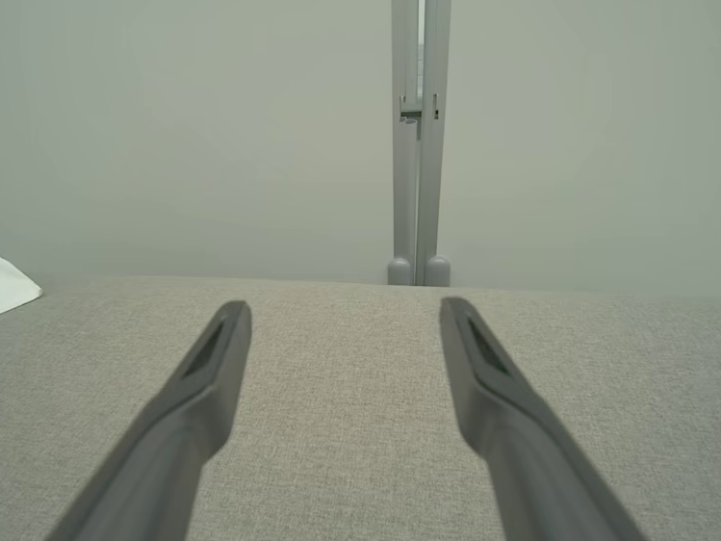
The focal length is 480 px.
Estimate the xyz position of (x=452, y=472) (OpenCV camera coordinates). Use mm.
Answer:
(53, 116, 275)

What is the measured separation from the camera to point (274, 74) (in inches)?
25.76

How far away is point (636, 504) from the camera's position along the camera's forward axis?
26.2 cm

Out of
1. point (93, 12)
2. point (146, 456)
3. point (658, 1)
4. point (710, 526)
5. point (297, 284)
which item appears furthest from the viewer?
point (93, 12)

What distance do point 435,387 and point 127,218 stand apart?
2.186 feet

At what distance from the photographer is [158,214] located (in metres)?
0.780

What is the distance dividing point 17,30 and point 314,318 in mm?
659

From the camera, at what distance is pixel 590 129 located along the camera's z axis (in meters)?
0.642

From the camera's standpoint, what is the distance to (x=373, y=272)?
0.784m

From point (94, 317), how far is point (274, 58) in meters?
0.419

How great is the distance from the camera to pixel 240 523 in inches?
9.76

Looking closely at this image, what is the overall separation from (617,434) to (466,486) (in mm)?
107

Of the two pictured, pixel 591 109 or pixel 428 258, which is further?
pixel 428 258

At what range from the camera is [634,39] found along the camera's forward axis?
587 mm

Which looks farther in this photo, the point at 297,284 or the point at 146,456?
the point at 297,284

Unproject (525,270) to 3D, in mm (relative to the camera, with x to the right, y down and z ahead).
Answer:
(254, 1, 752)

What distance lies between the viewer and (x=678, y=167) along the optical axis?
0.648 m

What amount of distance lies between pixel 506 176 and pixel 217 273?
0.495m

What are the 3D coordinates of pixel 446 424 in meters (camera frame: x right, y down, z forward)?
(0.054, 0.098, 0.305)

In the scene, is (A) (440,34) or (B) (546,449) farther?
(A) (440,34)

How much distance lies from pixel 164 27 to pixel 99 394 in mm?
531

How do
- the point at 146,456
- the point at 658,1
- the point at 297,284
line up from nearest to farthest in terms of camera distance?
the point at 146,456
the point at 297,284
the point at 658,1

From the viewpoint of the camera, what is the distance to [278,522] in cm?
24.7
